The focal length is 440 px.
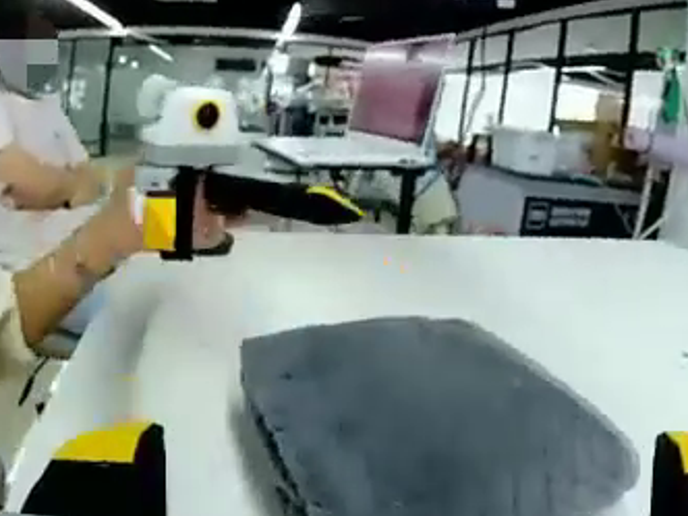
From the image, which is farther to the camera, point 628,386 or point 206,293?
point 206,293

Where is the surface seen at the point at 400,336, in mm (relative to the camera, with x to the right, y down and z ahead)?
(37, 52, 281)

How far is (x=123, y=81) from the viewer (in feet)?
16.741

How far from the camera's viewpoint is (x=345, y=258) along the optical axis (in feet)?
2.040

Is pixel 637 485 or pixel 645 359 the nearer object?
pixel 637 485

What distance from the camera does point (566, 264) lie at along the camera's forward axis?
677 millimetres

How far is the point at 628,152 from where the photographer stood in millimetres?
2272

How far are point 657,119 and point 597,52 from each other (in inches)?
84.01

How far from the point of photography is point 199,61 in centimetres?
529.8

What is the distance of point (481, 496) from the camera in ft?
0.566

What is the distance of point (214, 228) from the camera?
377 millimetres

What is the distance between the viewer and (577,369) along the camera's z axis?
1.156ft

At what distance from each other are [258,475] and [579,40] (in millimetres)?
4780

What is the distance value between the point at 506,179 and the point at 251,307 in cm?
207.0

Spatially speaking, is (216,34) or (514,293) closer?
(514,293)

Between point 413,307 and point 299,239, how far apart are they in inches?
10.85

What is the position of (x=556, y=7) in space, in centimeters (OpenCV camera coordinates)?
(221.8, -270.6, 375.1)

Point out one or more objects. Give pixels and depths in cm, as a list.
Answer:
- monitor (386,102): 90.7 cm
- towel (427,446): 19.3 cm
